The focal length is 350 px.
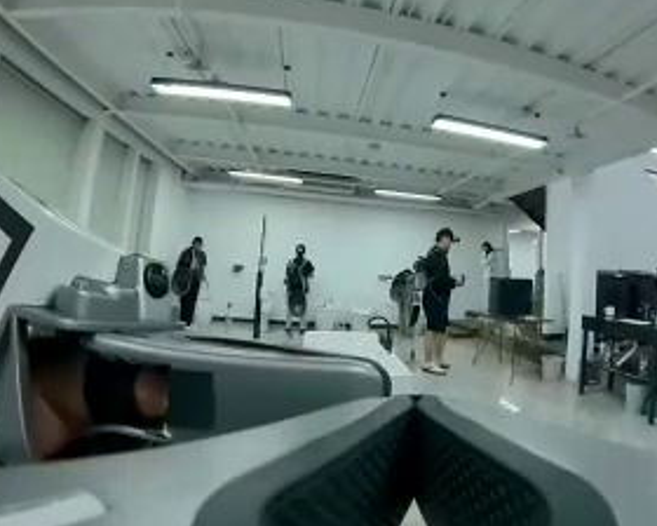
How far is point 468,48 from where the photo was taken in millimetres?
1986

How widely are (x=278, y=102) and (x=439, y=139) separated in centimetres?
209.9

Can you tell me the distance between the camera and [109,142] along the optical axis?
449.5cm

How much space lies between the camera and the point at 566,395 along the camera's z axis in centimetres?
318.8

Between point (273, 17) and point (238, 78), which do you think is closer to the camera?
point (273, 17)

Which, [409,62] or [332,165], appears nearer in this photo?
[409,62]

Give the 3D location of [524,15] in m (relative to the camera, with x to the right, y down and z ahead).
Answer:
(1.171, -1.592, 1.696)

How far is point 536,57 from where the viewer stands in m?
2.00

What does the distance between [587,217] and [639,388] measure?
90.94 inches

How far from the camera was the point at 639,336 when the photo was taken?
242.0 centimetres

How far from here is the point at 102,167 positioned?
14.727 feet

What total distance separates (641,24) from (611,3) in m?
0.32

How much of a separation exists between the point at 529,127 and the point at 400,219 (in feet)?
8.51

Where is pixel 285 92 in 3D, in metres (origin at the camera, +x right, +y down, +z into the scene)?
(-0.410, -1.404, 2.835)

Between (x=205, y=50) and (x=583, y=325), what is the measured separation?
465.3 cm

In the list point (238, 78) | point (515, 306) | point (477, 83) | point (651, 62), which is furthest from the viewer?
point (515, 306)

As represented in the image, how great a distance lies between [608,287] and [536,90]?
2886mm

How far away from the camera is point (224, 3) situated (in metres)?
1.93

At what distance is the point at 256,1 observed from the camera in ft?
6.35

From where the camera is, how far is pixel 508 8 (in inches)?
66.18

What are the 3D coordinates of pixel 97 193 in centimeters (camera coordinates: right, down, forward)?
(-308.5, -83.1, 449.6)

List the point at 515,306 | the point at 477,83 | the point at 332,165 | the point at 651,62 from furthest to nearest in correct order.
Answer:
1. the point at 332,165
2. the point at 515,306
3. the point at 477,83
4. the point at 651,62
